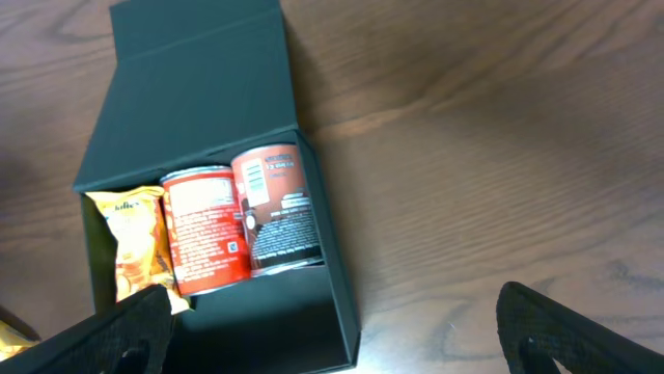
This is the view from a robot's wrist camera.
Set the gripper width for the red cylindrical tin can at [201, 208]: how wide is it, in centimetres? 5.8 centimetres
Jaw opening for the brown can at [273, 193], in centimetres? 5.6 centimetres
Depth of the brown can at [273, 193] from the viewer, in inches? 10.6 inches
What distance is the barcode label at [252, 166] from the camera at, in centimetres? 27.5 centimetres
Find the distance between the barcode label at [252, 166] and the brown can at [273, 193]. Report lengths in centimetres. 2.9 centimetres
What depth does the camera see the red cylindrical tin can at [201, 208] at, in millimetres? 277 millimetres
